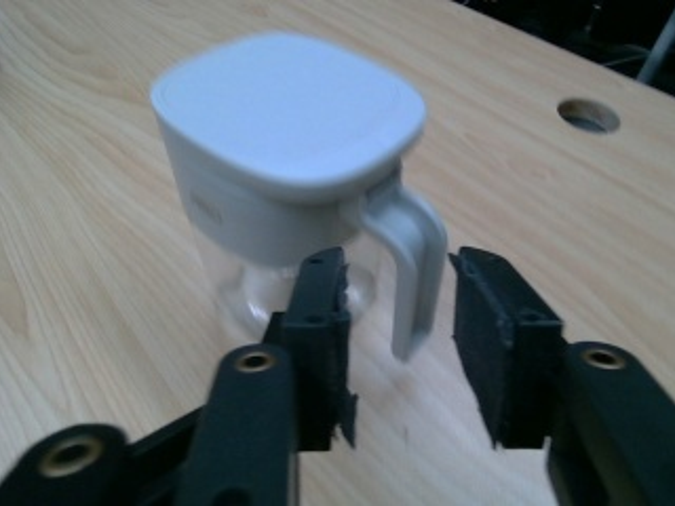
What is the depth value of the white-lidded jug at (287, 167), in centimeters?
The white-lidded jug at (287, 167) sits about 13.6 centimeters away.
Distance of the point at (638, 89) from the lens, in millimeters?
Close to 385 millimeters.
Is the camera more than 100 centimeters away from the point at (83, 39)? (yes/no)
No.
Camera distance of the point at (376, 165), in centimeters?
Estimated at 14.2 centimeters.
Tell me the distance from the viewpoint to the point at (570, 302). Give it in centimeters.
Roughly 24.1 centimeters.
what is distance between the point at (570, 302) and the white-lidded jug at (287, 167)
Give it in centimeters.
The distance is about 18.4 centimeters.
